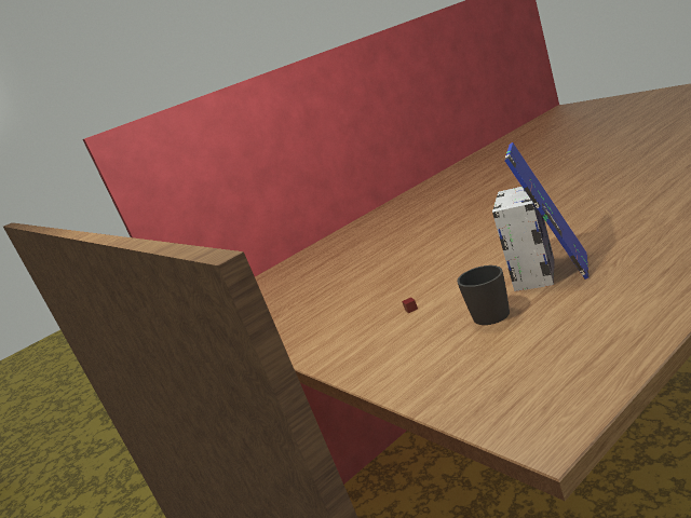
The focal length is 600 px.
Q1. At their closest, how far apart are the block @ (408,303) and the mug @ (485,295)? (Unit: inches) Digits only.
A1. 5.0

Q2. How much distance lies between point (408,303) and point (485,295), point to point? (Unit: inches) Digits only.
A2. 7.7

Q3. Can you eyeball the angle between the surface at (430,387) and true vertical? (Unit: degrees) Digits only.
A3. 90

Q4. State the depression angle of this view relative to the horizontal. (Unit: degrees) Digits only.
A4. 18

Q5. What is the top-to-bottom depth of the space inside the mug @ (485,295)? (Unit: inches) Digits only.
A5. 2.9

